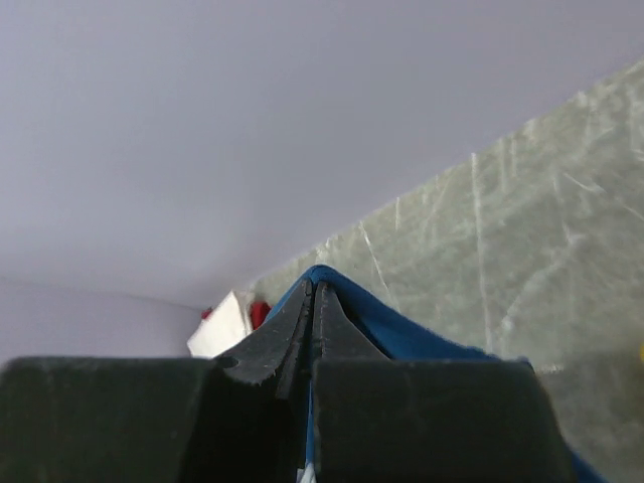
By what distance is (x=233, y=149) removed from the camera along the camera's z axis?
562 millimetres

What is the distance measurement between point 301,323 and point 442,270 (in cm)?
55.8

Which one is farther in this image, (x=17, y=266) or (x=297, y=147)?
(x=17, y=266)

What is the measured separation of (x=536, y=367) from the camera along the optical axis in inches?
19.54

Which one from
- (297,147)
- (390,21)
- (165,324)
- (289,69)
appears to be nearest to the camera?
(390,21)

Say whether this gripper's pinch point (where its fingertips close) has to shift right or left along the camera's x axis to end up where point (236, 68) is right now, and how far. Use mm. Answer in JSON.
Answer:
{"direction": "left", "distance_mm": 101}

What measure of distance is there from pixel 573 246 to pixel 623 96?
0.208m

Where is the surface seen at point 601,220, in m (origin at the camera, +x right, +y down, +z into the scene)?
(0.339, -0.023, 0.490)

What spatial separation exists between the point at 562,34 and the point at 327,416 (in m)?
0.577

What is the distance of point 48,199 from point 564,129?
0.769 metres

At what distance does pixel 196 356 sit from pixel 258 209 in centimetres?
46.0

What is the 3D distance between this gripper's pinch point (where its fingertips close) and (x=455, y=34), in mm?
417

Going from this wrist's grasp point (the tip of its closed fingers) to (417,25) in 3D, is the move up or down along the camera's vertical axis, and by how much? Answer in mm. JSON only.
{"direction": "up", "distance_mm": 253}

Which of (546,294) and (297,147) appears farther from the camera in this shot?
(297,147)

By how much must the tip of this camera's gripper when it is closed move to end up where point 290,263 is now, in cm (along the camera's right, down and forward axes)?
(-8.5, 3.5, 74.3)

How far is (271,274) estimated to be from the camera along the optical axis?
0.929 meters

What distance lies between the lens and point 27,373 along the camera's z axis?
3.3cm

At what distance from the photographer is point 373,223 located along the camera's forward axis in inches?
29.51

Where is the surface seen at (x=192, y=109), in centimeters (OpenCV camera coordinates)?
(-17.1, -16.2, 49.0)

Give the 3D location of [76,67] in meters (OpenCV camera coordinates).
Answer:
(-0.272, -0.184, 0.420)

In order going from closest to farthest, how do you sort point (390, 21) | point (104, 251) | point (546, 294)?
point (390, 21) < point (546, 294) < point (104, 251)

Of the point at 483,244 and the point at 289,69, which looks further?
the point at 483,244

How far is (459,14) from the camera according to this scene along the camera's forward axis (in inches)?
16.77

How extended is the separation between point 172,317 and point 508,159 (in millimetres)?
879

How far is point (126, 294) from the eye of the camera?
952mm

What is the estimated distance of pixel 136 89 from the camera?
1.485ft

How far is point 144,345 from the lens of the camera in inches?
37.47
